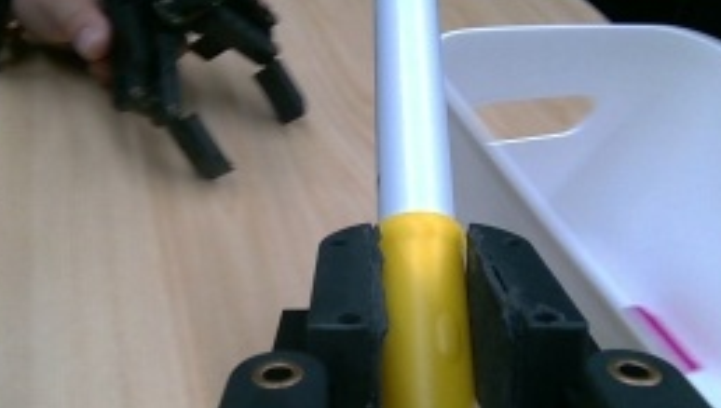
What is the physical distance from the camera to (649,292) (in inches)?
13.67

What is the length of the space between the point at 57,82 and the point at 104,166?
9.0 cm

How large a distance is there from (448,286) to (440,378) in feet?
0.048

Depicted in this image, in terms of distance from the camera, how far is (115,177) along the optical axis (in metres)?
0.356

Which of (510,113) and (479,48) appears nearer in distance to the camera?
(479,48)

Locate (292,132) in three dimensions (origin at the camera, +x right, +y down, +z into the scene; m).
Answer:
(-0.047, -0.049, 0.423)

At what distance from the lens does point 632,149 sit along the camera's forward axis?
0.334 metres

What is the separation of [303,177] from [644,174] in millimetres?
202

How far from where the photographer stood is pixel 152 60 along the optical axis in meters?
0.345

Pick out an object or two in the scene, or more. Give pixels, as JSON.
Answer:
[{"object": "white-barrelled marker", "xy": [414, 132]}]

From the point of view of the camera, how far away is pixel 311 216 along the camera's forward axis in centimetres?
36.7

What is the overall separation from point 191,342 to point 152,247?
6.4 cm

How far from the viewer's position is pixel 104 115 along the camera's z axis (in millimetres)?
394

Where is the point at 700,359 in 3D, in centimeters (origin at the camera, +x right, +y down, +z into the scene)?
(18.7, 8.5, 32.6)

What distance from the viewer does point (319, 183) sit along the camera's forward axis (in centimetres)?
39.0

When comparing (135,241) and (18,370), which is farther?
(135,241)

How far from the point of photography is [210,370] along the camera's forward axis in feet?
0.912

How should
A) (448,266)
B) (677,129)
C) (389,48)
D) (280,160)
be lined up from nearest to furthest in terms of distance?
1. (448,266)
2. (389,48)
3. (677,129)
4. (280,160)
